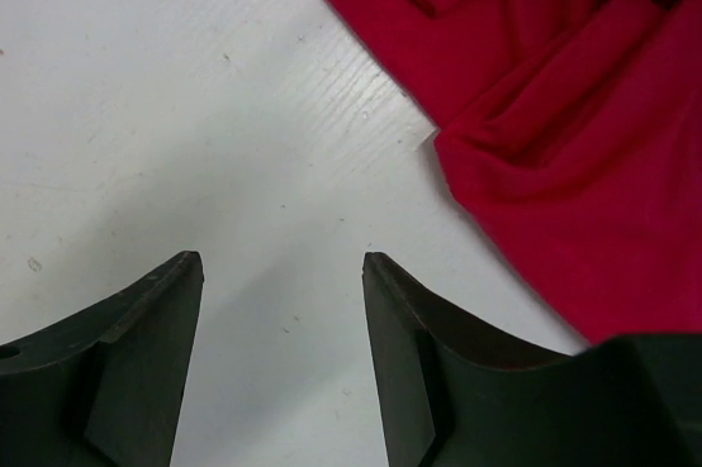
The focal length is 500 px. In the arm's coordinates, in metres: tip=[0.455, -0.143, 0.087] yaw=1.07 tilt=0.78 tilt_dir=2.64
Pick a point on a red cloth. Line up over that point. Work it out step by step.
Red cloth: pixel (537, 22)
Going straight down, the gripper lands at: (288, 225)
Gap right in the image ≈ 0.109 m
Gap up in the image ≈ 0.090 m
Image right, in the arm's axes = (cos(yaw), sin(yaw)) = (cos(1.07), sin(1.07)) = (0.480, 0.877)
Image up, in the arm's axes = (-sin(yaw), cos(yaw)) = (-0.877, 0.480)
Move = gap right × image right + gap up × image up = 0.109 × (0.480, 0.877) + 0.090 × (-0.877, 0.480) = (-0.027, 0.139) m
New position = tip + move = (0.455, -0.143) + (-0.027, 0.139) = (0.428, -0.004) m
Length of the move = √((-0.027)² + 0.139²) = 0.142 m
Lined up before moving (within 0.02 m)? 0.142 ≥ 0.02, so no
